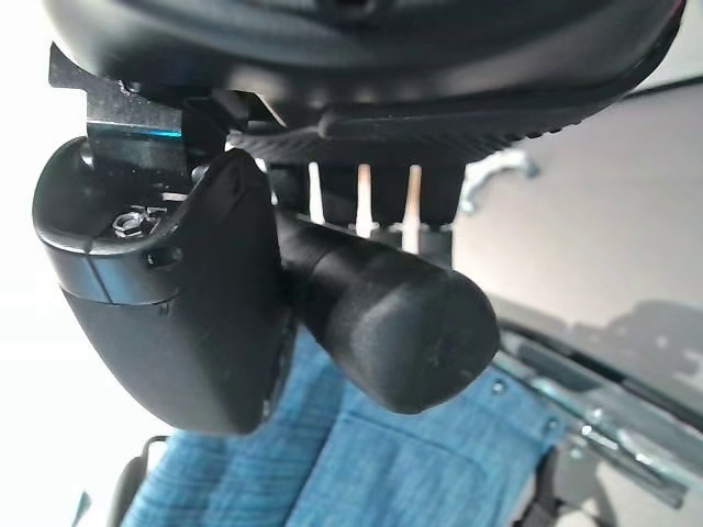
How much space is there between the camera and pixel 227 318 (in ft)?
0.223

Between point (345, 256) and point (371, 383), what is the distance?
3.1cm

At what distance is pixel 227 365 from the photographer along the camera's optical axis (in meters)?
0.072

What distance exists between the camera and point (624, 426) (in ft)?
0.811

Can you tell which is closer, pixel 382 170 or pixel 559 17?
pixel 559 17

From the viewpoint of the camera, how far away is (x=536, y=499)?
28.5 cm

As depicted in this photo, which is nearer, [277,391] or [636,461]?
[277,391]

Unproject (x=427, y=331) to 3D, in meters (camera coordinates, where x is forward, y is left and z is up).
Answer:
(0.069, -0.016, -0.012)

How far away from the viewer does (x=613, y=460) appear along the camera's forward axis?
0.248 meters

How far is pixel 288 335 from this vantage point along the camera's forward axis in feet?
0.297

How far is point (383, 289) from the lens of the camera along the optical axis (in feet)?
0.226

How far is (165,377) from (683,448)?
32.7 centimetres

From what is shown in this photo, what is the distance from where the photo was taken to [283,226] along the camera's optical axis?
0.345 feet

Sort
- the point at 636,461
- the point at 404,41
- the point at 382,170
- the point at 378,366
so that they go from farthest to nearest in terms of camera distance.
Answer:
the point at 636,461 → the point at 382,170 → the point at 378,366 → the point at 404,41

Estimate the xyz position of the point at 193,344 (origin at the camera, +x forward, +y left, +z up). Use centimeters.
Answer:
(6.4, 3.0, -1.3)

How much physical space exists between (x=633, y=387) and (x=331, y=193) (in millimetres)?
364

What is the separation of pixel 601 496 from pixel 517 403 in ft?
0.330

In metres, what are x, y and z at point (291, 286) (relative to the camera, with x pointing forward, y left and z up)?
(0.088, 0.015, -0.003)

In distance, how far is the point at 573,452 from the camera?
0.896ft

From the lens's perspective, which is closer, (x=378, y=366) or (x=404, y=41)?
(x=404, y=41)

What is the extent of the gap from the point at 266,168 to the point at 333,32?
0.212 feet

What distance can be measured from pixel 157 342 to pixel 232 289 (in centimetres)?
1.6

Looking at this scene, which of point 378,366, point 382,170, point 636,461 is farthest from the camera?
point 636,461
